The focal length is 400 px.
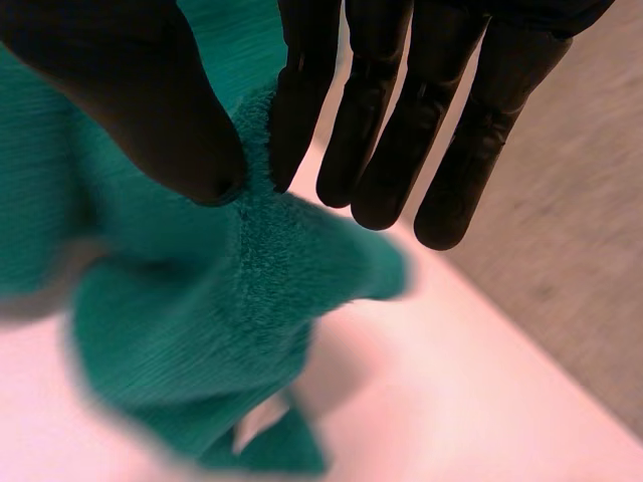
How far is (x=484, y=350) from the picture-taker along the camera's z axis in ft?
1.68

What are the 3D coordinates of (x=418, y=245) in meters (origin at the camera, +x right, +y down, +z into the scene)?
(0.176, 0.014, 0.694)

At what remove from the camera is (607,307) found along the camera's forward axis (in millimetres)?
537

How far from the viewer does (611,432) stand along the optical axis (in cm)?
50.5

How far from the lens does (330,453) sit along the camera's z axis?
29.4 centimetres

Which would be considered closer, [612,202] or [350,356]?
[350,356]

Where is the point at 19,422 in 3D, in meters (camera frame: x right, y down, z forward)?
(-0.169, 0.105, 0.222)

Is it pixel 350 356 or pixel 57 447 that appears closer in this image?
pixel 57 447

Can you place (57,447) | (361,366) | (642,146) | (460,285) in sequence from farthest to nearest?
(460,285)
(642,146)
(361,366)
(57,447)

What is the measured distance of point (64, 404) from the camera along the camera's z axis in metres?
0.24

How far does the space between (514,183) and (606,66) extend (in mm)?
185

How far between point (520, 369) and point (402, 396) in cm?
23.9

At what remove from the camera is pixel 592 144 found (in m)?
0.54

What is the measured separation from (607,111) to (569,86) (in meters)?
0.06

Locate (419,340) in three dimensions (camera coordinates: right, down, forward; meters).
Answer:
(0.118, 0.120, 0.458)

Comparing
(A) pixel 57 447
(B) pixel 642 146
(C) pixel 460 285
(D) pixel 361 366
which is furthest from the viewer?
(C) pixel 460 285

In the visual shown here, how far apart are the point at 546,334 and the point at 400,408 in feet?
1.16

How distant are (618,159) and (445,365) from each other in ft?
1.19

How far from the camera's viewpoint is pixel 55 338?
0.27 m

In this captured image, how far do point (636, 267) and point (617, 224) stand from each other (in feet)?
0.20

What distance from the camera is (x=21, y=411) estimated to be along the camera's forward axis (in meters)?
0.23

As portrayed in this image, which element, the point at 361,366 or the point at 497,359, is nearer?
the point at 361,366

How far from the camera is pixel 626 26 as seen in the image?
504 mm
